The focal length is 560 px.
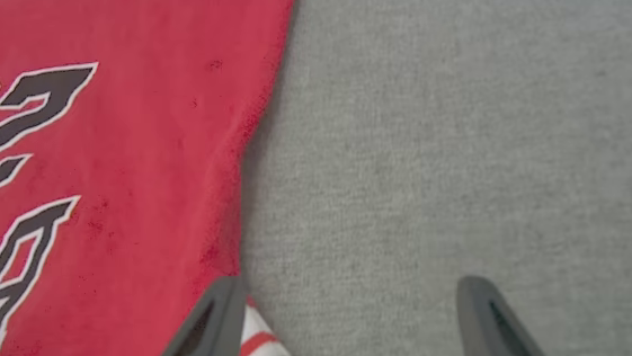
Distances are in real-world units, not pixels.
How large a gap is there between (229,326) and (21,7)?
30.6 cm

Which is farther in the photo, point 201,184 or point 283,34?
point 283,34

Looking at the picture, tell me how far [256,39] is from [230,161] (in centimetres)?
7.1

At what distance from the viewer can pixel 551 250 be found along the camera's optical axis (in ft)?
0.487

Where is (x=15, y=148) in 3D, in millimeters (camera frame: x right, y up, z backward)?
(-125, 12, -238)

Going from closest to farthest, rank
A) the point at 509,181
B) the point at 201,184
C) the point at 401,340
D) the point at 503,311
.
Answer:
the point at 503,311
the point at 401,340
the point at 509,181
the point at 201,184

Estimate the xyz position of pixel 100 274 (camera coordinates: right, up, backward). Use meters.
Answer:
(-0.070, -0.031, -0.180)

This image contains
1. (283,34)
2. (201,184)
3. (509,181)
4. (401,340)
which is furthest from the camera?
(283,34)

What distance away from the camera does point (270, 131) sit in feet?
0.670

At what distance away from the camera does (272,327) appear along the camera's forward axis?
0.505ft

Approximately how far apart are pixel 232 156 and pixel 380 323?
8.0 centimetres

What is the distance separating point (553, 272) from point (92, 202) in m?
0.157

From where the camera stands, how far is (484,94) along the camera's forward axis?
19.2 cm

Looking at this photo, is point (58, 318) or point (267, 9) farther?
point (267, 9)

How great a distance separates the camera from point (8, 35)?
31.2 cm

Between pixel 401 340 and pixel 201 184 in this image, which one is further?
pixel 201 184

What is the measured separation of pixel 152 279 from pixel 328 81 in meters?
0.097

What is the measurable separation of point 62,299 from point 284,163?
85 mm

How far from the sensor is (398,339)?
0.143m

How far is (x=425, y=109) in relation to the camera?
193 millimetres

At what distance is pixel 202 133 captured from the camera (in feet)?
0.689

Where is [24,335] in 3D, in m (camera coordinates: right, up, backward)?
(-0.092, -0.049, -0.172)

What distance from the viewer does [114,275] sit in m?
0.179
